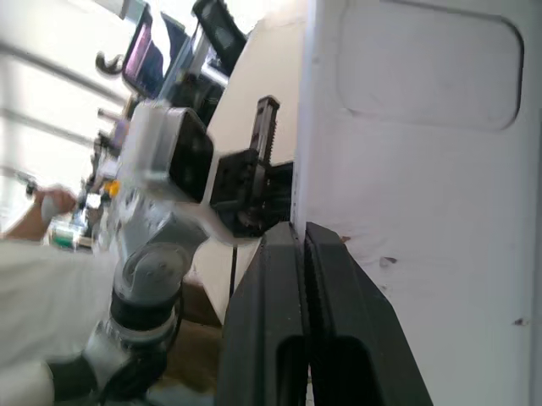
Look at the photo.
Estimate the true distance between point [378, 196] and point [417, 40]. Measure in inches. about 2.4 inches
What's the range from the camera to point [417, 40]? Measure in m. about 0.121 metres
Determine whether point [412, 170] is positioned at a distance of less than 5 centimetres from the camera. no
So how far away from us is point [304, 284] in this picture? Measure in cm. about 7.5 centimetres
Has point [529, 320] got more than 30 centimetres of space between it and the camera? no
